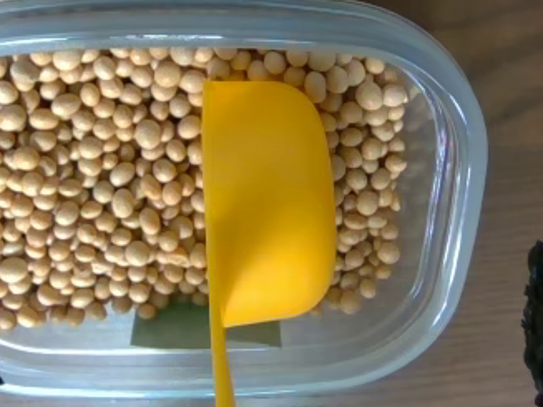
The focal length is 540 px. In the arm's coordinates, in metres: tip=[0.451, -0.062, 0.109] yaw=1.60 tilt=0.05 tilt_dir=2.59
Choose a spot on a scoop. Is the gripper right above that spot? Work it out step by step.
Scoop: pixel (266, 160)
Where the gripper would land: (233, 219)
Gap right in the image ≈ 0.007 m
Gap up in the image ≈ 0.011 m
Image right, in the arm's axes = (cos(yaw), sin(yaw)) = (cos(1.60), sin(1.60)) = (-0.029, 1.000)
Image up, in the arm's axes = (-sin(yaw), cos(yaw)) = (-1.000, -0.029)
Move = gap right × image right + gap up × image up = 0.007 × (-0.029, 1.000) + 0.011 × (-1.000, -0.029) = (-0.011, 0.007) m
New position = tip + move = (0.451, -0.062) + (-0.011, 0.007) = (0.440, -0.055) m
Length of the move = √((-0.011)² + 0.007²) = 0.013 m
Lined up (within 0.02 m)? 0.013 < 0.02, so yes
